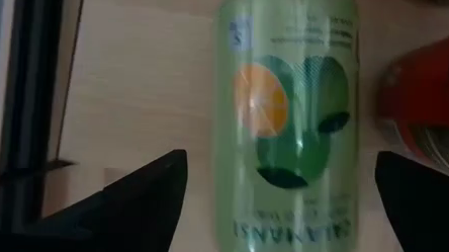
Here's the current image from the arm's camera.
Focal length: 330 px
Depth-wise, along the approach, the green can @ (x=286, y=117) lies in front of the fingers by 1.5 cm.
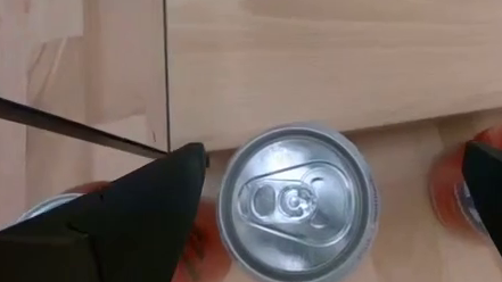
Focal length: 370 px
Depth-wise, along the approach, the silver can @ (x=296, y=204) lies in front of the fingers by 1.2 cm.
